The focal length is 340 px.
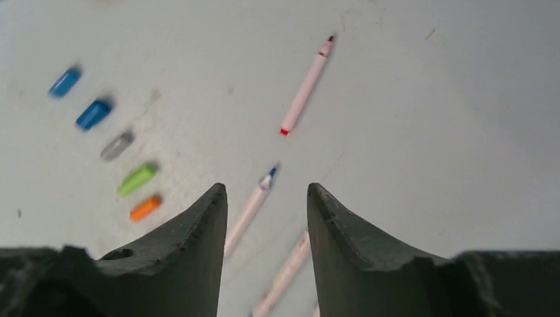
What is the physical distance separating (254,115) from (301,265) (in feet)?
0.471

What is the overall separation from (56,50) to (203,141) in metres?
0.163

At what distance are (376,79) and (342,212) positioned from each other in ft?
0.639

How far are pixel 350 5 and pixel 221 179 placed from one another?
183mm

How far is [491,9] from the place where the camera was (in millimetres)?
251

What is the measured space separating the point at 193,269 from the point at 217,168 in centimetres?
23.8

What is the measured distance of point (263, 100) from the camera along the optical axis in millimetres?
290

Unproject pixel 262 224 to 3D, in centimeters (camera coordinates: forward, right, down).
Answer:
(31.8, -1.6, 6.1)

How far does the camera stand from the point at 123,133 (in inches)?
12.44

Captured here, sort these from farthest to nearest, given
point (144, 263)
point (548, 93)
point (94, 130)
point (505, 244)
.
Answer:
point (94, 130)
point (505, 244)
point (548, 93)
point (144, 263)

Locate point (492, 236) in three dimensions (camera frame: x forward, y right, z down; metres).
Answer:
(0.291, 0.177, 0.065)

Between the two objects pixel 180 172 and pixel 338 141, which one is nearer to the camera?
pixel 338 141

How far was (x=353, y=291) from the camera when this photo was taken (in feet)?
0.218

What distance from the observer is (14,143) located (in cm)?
33.6

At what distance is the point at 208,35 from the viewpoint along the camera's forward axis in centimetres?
28.3

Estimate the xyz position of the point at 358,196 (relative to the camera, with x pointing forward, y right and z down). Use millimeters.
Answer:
(299, 68, 33)

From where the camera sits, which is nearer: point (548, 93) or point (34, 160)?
point (548, 93)

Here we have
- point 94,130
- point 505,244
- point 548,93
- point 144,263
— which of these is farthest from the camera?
point 94,130

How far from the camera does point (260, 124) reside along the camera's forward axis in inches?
11.63

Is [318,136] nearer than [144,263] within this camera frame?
No

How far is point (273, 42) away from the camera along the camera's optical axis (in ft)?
0.910

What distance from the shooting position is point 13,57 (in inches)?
12.32

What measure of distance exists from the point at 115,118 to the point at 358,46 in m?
0.228
